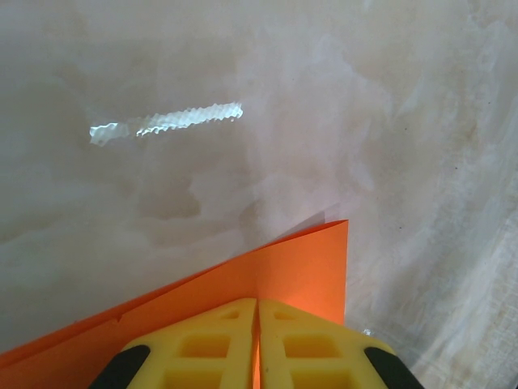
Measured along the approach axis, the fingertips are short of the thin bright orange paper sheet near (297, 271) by 1cm.
